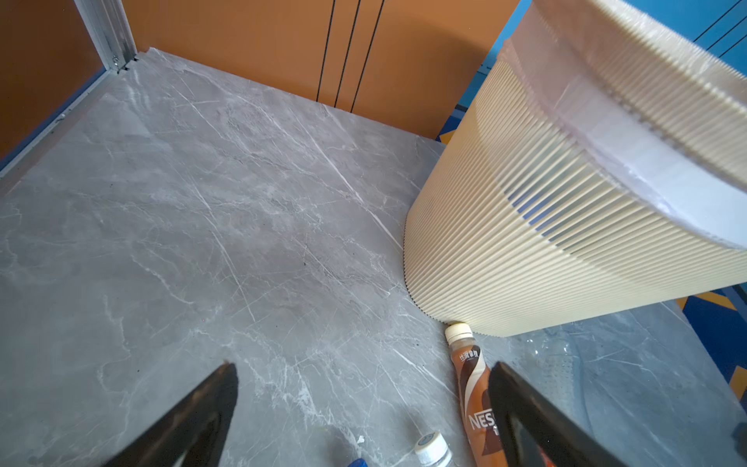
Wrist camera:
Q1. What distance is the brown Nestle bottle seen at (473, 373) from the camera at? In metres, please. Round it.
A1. 0.30 meters

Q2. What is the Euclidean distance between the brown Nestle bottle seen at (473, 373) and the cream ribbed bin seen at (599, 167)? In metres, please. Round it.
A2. 0.24 meters

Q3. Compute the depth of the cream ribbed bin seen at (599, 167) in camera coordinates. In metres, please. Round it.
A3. 0.15 meters

